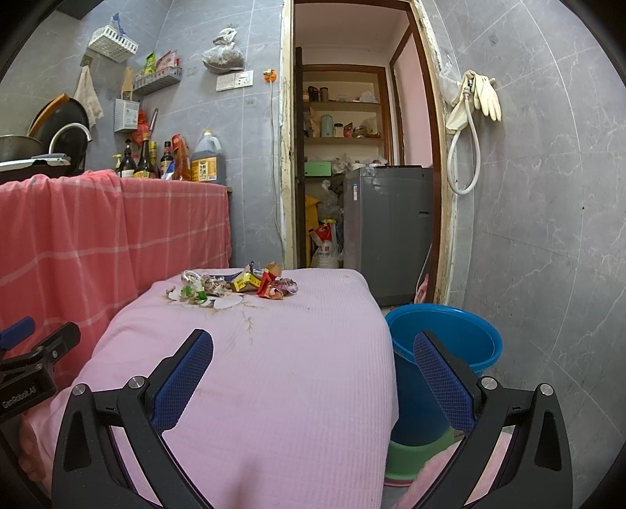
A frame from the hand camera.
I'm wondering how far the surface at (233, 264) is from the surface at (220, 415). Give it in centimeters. 87.8
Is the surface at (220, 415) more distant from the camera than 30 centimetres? nope
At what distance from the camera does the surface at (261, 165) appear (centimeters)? 90.4
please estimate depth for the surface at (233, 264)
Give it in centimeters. 99.7
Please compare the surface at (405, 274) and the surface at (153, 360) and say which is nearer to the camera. surface at (153, 360)
